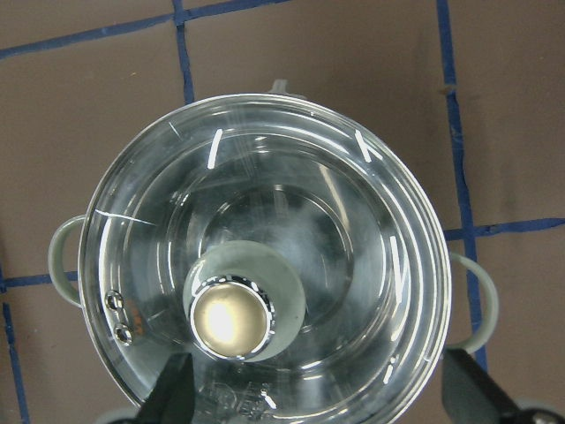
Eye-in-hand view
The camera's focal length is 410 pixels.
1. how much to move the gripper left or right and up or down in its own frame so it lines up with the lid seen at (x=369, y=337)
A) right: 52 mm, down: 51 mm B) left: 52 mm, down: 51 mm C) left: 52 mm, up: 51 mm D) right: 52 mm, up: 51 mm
A) right: 52 mm, down: 51 mm
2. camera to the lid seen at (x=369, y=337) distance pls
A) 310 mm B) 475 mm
A) 310 mm
